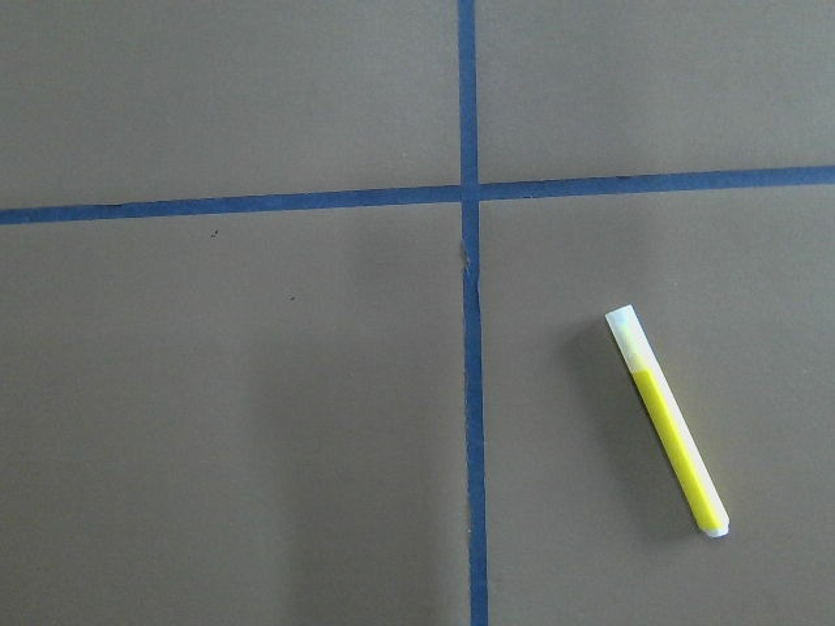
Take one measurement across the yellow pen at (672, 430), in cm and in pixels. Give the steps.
True size ~ 13.4 cm
Endpoints: (618, 308), (719, 536)
Size in the image = sqrt((719 - 618)**2 + (536 - 308)**2) = 249 px
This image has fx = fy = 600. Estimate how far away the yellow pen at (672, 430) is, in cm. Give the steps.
Depth = focal length * true size / size in the image = 600 * 13.4 / 249 = 32.3 cm
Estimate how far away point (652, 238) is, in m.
0.35
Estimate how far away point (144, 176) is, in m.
0.38
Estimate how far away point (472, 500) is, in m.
0.35
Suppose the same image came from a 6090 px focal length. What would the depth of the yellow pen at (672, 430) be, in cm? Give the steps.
Depth = focal length * true size / size in the image = 6090 * 13.4 / 249 = 327.7 cm
